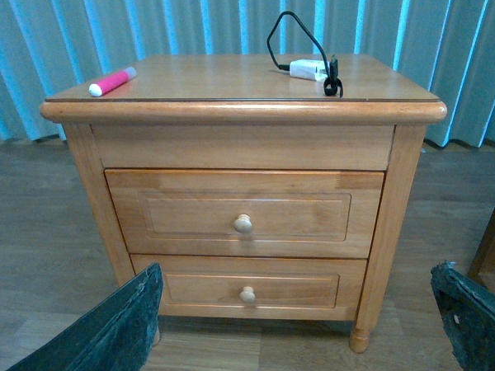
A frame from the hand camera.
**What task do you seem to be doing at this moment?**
Unclear; facing a wooden cabinet with an empty gripper

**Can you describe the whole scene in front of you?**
A light wooden cabinet with two closed drawers, each with a round knob, stands on a grey-brown wood-look floor in front of a light blue curtain or pleated backdrop. On its top are a pink, pen-like object at the left and a white item with a black cable at the right. Your two dark gripper fingers show at the lower corners, with nothing held between them.

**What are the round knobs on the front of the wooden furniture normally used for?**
Pulling the drawers open

**What is the current distance between the fingertips and the pink marker near <111, 81>? Use centimeters. Answer in a sentence.**
The pink marker near <111, 81> lies roughly 42.9 cm from the fingertips.

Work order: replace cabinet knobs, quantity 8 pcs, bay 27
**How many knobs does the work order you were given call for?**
8 pcs

**So is the drawer near <243, 213> left of the fingers, or right of them? Answer in a sentence.**
From the hand's current position, the drawer near <243, 213> is to the left.

